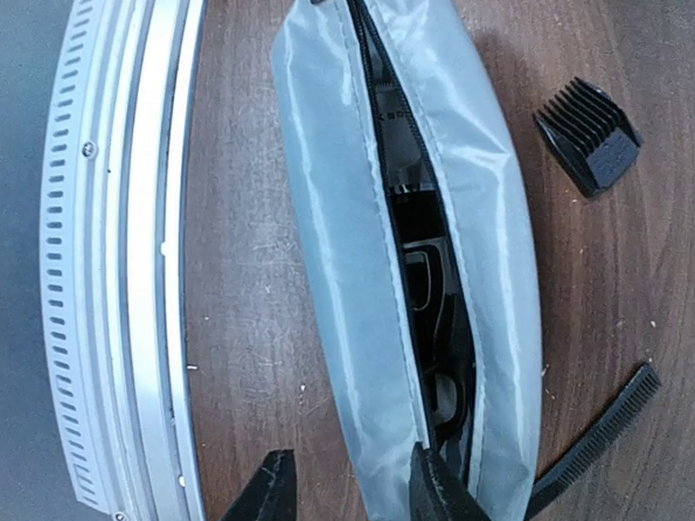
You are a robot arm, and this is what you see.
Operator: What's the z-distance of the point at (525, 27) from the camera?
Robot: ~0.181 m
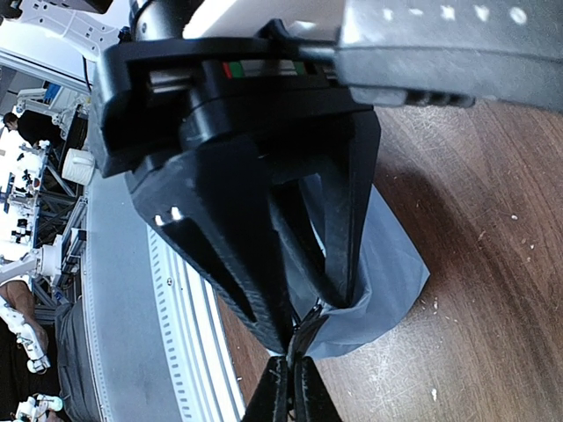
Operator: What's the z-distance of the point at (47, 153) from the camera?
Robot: ~2.751 m
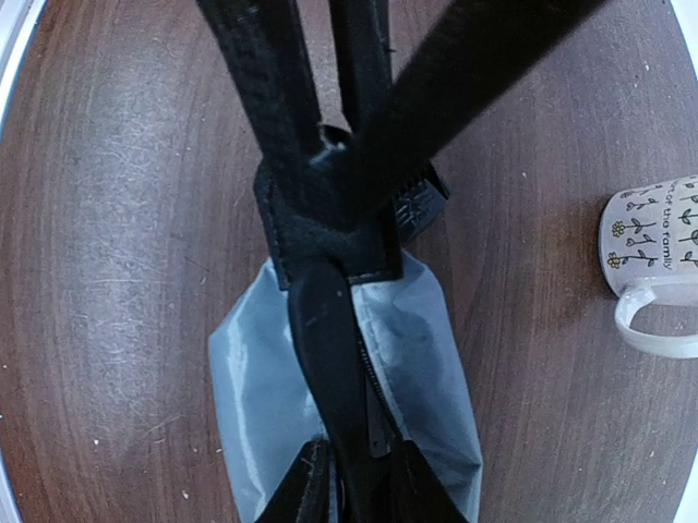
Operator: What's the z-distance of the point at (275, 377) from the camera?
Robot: ~0.085 m
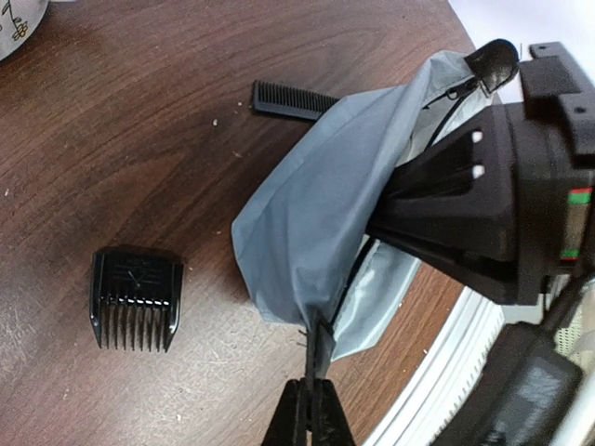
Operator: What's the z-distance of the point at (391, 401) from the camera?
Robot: ~0.253 m
